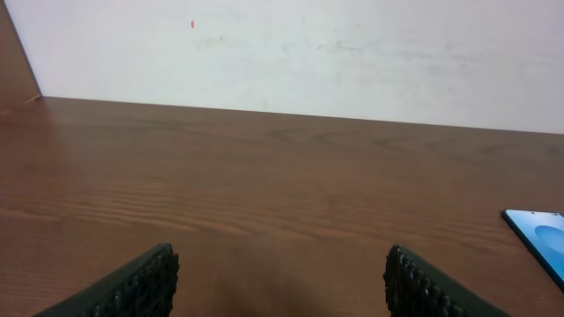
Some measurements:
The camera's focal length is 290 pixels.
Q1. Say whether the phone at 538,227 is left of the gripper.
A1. nope

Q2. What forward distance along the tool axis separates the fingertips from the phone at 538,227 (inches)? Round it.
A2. 8 inches

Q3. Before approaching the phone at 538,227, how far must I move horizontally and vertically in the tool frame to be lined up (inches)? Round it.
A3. right by 12 inches and down by 6 inches

